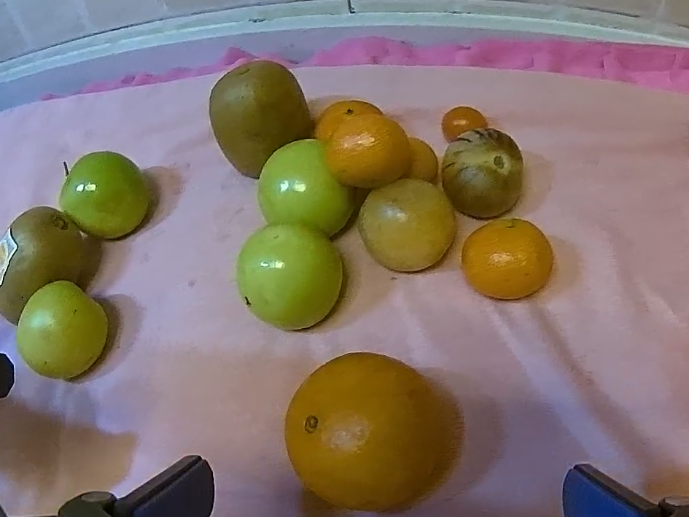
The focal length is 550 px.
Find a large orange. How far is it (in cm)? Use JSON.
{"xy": [367, 430], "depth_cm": 17.0}
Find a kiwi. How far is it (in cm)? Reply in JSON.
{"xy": [259, 117], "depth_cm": 25.7}
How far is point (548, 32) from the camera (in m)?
0.329
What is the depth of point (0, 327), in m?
0.252
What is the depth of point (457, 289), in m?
0.248
